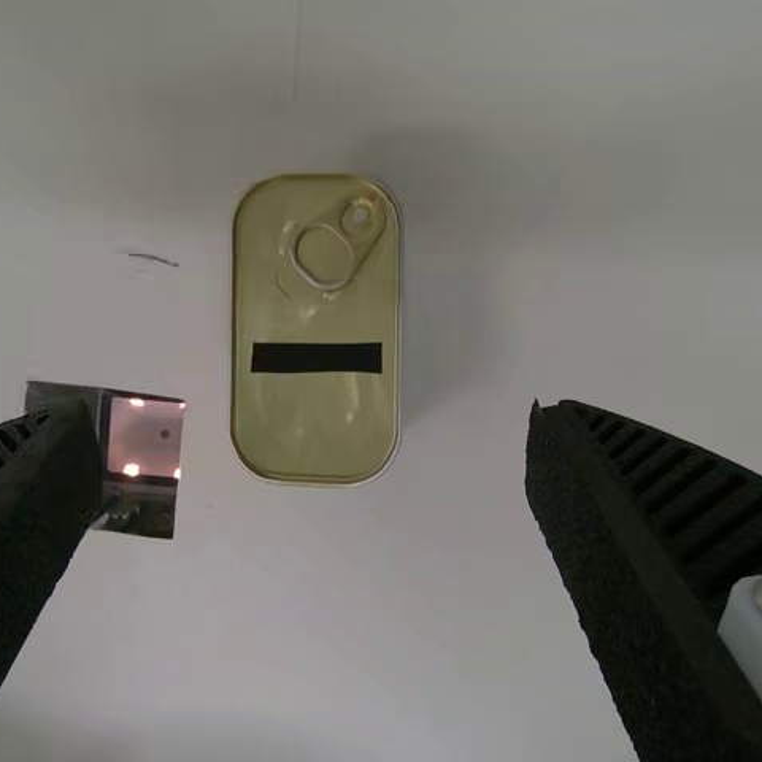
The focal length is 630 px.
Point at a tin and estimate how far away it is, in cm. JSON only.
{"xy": [318, 326], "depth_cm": 20.4}
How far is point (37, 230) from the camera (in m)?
0.263
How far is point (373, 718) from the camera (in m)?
0.253
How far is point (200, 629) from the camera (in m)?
0.260
